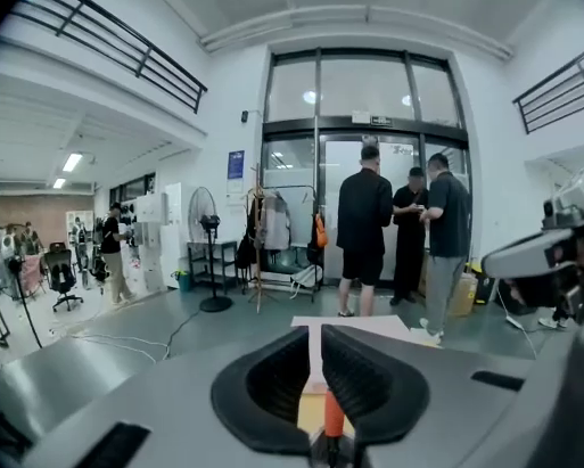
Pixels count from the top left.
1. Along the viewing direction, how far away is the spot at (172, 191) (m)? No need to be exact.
2.56 m
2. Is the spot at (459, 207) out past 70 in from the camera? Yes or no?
No
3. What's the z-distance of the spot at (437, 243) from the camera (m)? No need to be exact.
1.05 m
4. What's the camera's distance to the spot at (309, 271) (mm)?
2448 mm
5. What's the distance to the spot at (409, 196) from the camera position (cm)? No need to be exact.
179 cm
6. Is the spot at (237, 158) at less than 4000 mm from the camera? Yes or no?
Yes
